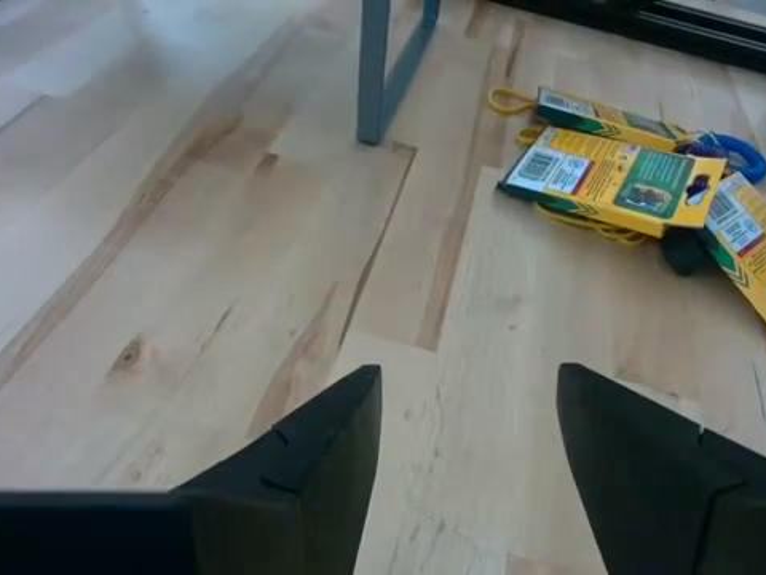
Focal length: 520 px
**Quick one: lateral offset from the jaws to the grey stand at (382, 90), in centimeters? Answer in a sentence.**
The side offset from the fingertips to the grey stand at (382, 90) works out to 3.8 centimeters to the left.

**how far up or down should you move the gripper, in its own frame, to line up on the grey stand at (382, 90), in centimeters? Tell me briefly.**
Move the gripper 6.4 centimeters up.

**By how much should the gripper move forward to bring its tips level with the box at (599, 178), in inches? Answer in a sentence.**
The along-axis distance from the fingertips to the box at (599, 178) works out to 8.7 inches.

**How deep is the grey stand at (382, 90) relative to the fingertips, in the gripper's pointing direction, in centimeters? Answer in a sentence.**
Counting only the direction the gripper points, the grey stand at (382, 90) is ahead of the jaw tips by 23.2 centimeters.

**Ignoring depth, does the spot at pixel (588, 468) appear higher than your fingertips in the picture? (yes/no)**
No.

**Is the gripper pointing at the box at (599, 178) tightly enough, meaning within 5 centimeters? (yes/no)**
No

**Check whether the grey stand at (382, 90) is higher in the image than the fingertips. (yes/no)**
Yes.

